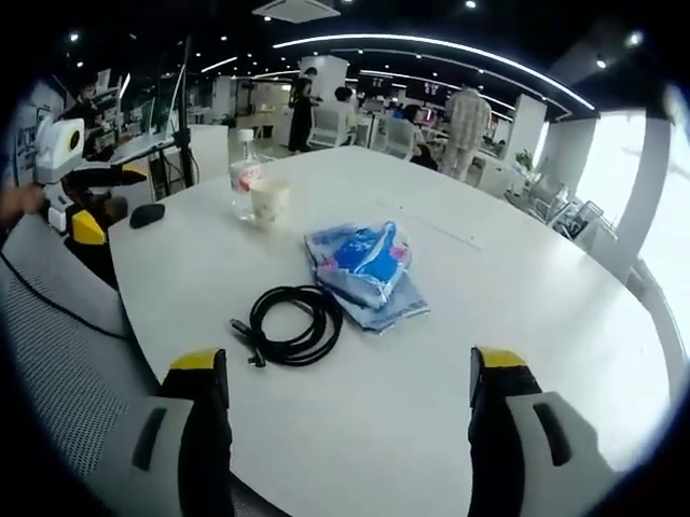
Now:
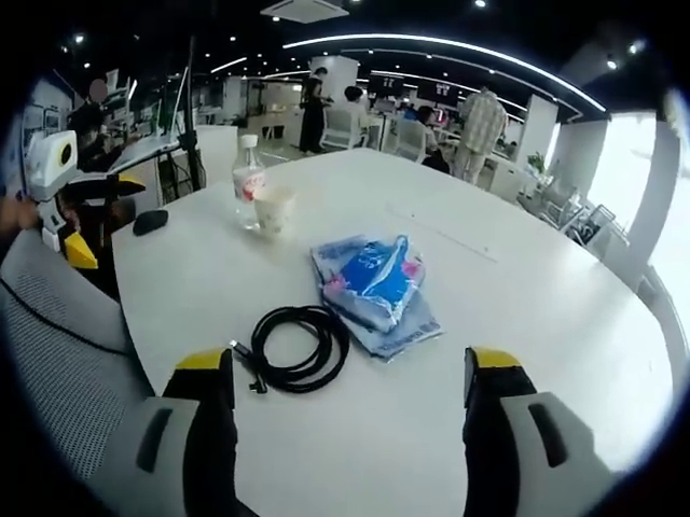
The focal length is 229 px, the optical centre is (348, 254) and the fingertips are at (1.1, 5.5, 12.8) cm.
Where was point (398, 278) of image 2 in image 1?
[387, 260]
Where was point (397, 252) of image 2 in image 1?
[385, 236]
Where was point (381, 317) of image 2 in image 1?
[372, 294]
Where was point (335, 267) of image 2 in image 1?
[327, 252]
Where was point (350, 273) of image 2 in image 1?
[342, 257]
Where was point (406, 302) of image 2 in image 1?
[395, 282]
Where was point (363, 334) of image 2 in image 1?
[356, 311]
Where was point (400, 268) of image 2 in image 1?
[388, 252]
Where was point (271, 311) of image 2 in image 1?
[268, 291]
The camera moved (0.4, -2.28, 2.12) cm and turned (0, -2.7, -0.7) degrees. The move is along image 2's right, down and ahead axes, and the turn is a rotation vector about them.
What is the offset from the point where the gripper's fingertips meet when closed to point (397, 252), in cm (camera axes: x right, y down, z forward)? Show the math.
Match in image 1: (385, 236)
Lens distortion: small
With the camera's turn undone = (385, 236) rotated by (0, 2.7, 0.7) degrees = (396, 236)
Shift in y = 236 − 252 = -16 px
Pixels from centre = 236 − 254 = -18 px
Depth = (focal length × move down − pixels from centre × move ahead) ÷ shift = (229 × (-2.28) − (-18) × 2.12) ÷ (-16) = (-522.12 − (-38.16)) ÷ (-16) = -483.96 ÷ (-16) = 30.2 cm
Right of the camera ≈ 6.6 cm
Down from the camera ≈ -0.2 cm
From the fingertips = (right, down, depth) − fingertips = (6.6, -0.2, 30.2) − (1.1, 5.5, 12.8) = (5.5, -5.7, 17.4) cm
Between the fingers? no
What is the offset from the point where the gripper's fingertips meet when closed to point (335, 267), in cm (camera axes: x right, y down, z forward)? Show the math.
Match in image 1: (327, 252)
Lens distortion: small
With the camera's turn undone = (327, 252) rotated by (0, 2.7, 0.7) degrees = (338, 252)
Shift in y = 252 − 267 = -15 px
Pixels from centre = 252 − 254 = -2 px
Depth = (focal length × move down − pixels from centre × move ahead) ÷ shift = (229 × (-2.28) − (-2) × 2.12) ÷ (-15) = (-522.12 − (-4.24)) ÷ (-15) = -517.88 ÷ (-15) = 34.5 cm
Right of the camera = (x − centre x) × depth ÷ focal length = (335 − 348) × 34.5 ÷ 229 = -2.0 cm
Down from the camera = (y − centre y) × depth ÷ focal length = (267 − 254) × 34.5 ÷ 229 = 2.0 cm
From the fingertips = (right, down, depth) − fingertips = (-2.0, 2.0, 34.5) − (1.1, 5.5, 12.8) = (-3.1, -3.5, 21.7) cm
Between the fingers? no
